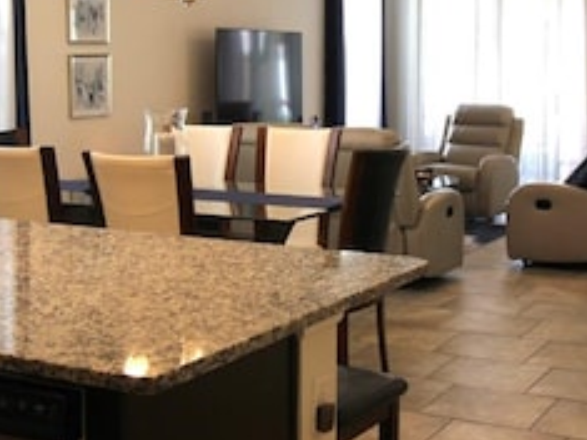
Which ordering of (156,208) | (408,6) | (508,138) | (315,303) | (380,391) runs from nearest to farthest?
(315,303) → (380,391) → (156,208) → (508,138) → (408,6)

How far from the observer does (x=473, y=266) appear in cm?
715

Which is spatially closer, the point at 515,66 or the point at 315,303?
the point at 315,303

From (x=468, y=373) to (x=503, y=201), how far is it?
435 cm

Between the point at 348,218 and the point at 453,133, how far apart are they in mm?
5410

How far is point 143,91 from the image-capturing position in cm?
751

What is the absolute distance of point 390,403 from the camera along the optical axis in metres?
2.73

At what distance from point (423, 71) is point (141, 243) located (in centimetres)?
830

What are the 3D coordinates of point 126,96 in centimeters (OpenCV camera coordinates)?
(-118, -88, 734)

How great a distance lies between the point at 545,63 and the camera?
10.2 m

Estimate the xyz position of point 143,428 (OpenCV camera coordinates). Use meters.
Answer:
(-0.26, 0.36, 1.84)

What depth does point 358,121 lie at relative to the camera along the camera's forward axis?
10.7 metres

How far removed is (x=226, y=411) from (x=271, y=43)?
6845mm

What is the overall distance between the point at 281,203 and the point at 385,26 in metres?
6.75

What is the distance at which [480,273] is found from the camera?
6.89 meters

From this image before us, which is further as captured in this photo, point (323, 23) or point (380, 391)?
point (323, 23)

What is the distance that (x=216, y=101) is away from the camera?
8065mm

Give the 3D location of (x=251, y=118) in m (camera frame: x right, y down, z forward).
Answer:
(-0.34, -0.82, 8.38)

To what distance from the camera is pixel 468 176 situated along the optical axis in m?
8.72

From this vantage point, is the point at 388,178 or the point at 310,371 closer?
the point at 310,371

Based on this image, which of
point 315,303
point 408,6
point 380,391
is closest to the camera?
point 315,303

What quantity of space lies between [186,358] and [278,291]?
0.55m

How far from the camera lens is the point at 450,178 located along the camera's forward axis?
873 centimetres
